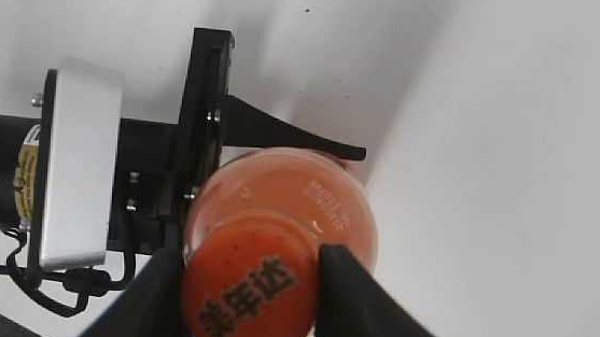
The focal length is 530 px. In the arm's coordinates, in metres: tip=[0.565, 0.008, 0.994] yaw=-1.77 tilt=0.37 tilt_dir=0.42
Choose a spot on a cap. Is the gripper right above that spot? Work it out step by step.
Cap: pixel (250, 304)
Going straight down, the gripper lands at: (252, 286)
Gap right in the image ≈ 0.002 m
Gap up in the image ≈ 0.000 m
Image right, in the arm's axes = (cos(yaw), sin(yaw)) = (cos(-1.77), sin(-1.77)) = (-0.198, -0.980)
Image up, in the arm's axes = (-sin(yaw), cos(yaw)) = (0.980, -0.198)
Move = gap right · image right + gap up · image up = 0.002 · (-0.198, -0.980) + 0.000 · (0.980, -0.198) = (0.000, -0.002) m
Target = tip + move = (0.565, 0.008) + (0.000, -0.002) = (0.565, 0.006) m
Length of the move = √(0.000² + (-0.002)²) = 0.002 m
Lined up (within 0.02 m)? 0.002 < 0.02, so yes
